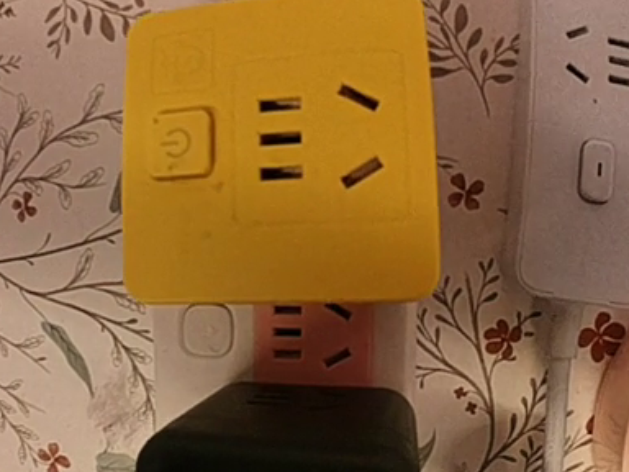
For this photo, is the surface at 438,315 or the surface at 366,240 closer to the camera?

The surface at 366,240.

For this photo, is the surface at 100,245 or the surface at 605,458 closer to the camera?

The surface at 605,458.

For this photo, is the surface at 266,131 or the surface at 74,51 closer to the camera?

The surface at 266,131.

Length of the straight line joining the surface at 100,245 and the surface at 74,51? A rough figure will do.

Approximately 3 in.

